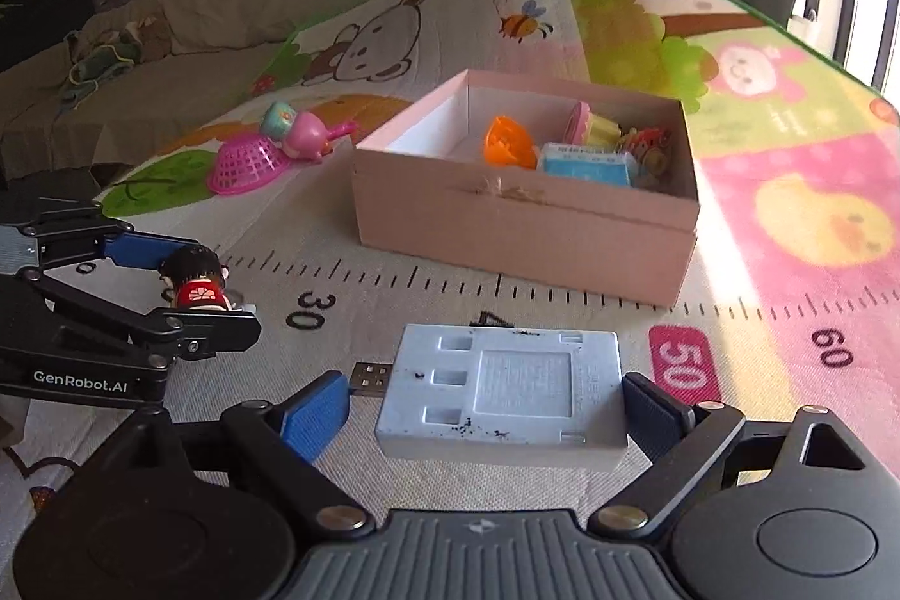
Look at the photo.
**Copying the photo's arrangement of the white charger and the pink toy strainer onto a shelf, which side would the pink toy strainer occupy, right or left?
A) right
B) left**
B)

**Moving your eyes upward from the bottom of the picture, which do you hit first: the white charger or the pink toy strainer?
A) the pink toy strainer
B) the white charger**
B)

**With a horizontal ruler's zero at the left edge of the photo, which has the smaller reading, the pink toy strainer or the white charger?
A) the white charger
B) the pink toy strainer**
B)

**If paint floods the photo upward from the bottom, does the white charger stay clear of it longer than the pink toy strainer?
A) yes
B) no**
B)

